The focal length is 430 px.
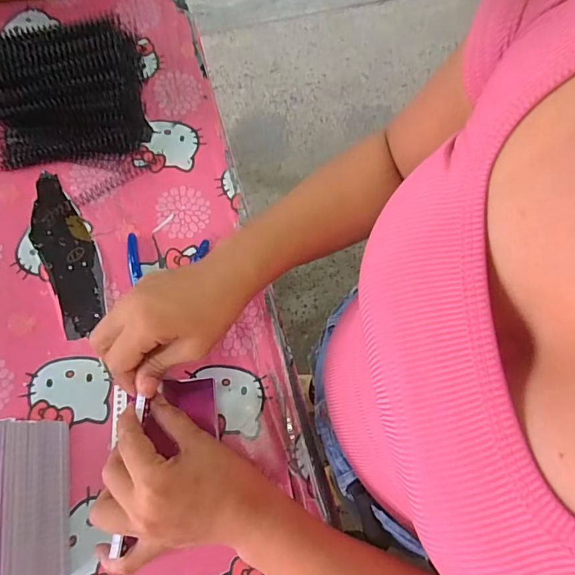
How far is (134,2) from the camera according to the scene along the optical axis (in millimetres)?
628

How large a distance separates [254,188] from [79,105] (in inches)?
40.21

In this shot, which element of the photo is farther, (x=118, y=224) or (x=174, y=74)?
(x=174, y=74)

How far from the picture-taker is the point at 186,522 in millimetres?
270

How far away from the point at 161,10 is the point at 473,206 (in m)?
0.619

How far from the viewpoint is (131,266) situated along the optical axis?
18.88 inches

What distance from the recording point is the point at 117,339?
0.299 metres

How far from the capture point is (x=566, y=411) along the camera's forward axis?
14.6 cm

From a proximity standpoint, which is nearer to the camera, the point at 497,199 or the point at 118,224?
the point at 497,199

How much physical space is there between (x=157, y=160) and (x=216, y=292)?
0.957 feet

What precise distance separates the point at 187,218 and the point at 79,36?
236mm

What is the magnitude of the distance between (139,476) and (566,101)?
0.290 metres

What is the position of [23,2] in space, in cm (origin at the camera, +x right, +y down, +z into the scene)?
(-35.8, -38.5, 62.8)

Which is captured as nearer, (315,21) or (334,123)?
(334,123)

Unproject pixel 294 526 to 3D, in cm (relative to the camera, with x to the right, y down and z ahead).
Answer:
(0.5, 15.7, 27.6)

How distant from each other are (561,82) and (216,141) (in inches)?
17.39

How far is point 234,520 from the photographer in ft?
0.898

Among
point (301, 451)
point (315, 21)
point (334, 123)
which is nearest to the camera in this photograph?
point (301, 451)

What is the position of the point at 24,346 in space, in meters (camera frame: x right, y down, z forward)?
(-0.269, 0.061, 0.453)

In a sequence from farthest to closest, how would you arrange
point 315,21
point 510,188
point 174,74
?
1. point 315,21
2. point 174,74
3. point 510,188

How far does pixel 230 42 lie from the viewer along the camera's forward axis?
5.810 ft

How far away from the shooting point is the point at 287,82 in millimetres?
1724

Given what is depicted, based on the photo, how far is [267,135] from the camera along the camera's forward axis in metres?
1.644
